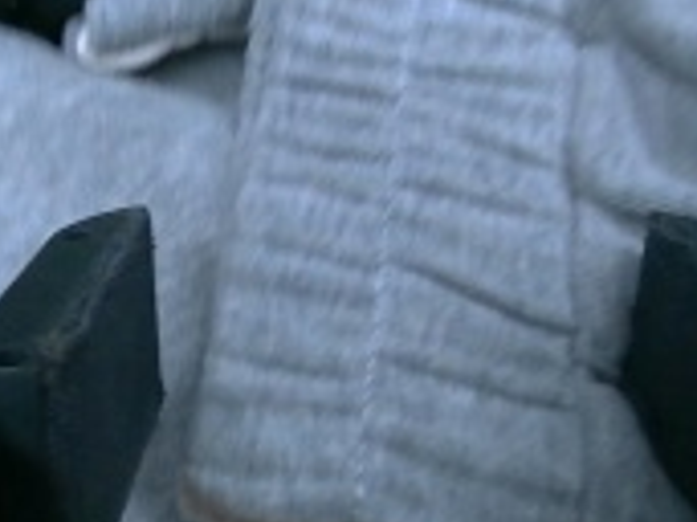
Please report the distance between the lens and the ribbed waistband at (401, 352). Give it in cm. 11.6 centimeters
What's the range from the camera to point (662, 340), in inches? 3.6 inches
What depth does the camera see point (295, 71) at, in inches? 4.9 inches
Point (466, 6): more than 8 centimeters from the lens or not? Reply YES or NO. YES
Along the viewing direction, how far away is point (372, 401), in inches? 4.5 inches
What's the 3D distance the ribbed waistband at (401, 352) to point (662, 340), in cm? 3.5 centimeters
